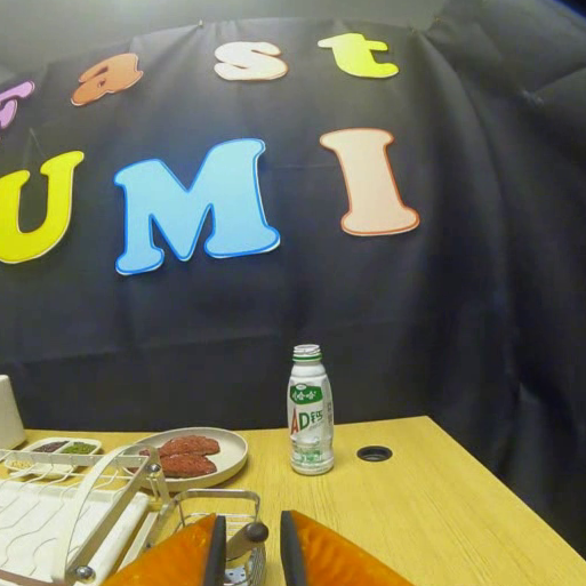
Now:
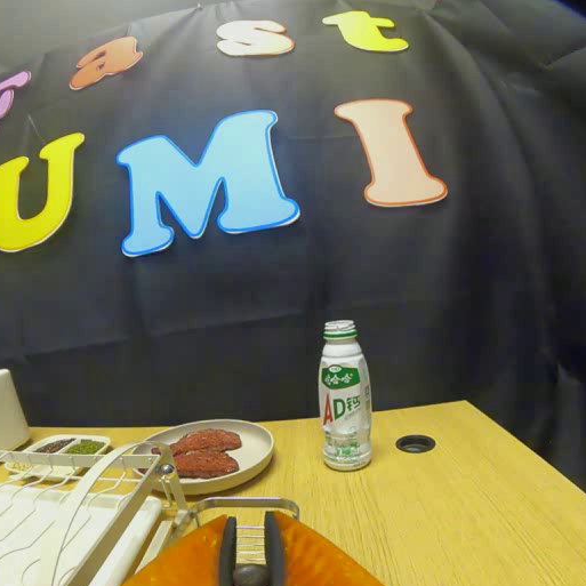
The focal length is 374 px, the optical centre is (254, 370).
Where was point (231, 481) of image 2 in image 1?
[209, 481]
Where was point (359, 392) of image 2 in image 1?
[321, 407]
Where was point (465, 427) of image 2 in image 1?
[421, 440]
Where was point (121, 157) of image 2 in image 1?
[118, 177]
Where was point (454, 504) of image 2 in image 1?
[400, 506]
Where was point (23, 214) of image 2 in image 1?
[23, 227]
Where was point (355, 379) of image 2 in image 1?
[319, 396]
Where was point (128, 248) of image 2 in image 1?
[121, 267]
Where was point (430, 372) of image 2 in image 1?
[394, 389]
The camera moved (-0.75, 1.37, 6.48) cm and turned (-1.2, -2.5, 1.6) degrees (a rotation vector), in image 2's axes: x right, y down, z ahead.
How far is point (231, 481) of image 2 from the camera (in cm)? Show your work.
Match in image 1: (209, 481)
Lens distortion: too large to triangulate
Estimated depth ≈ 39.9 cm
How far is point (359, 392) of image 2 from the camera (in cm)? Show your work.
Match in image 1: (321, 407)
Lens distortion: too large to triangulate
Estimated depth ≈ 39.2 cm
